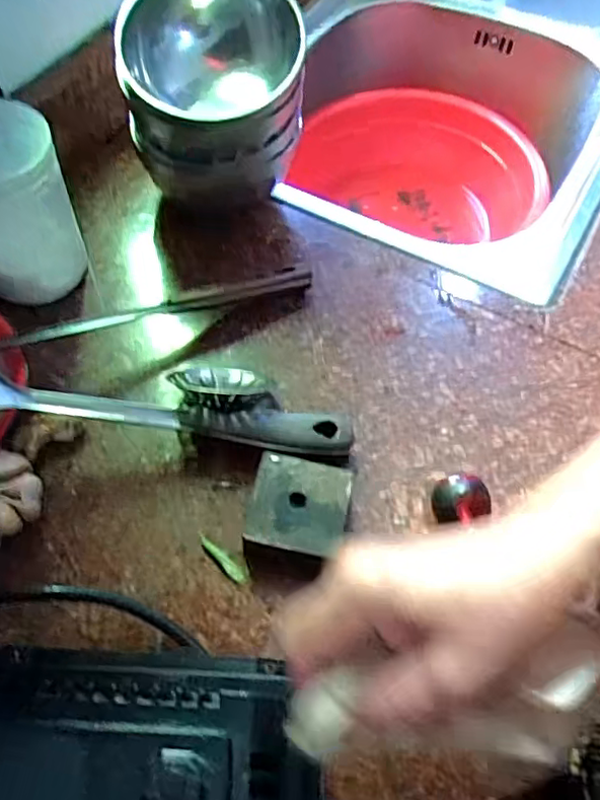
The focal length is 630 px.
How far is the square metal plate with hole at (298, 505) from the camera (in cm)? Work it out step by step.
Edges: (249, 495), (349, 518)
Real span ≈ 6.4 cm
Span in the image = √((349 - 249)² + (518 - 495)²) = 103 px
Depth = focal length · real span / span in the image = 630 · 6.4 / 103 = 39.1 cm
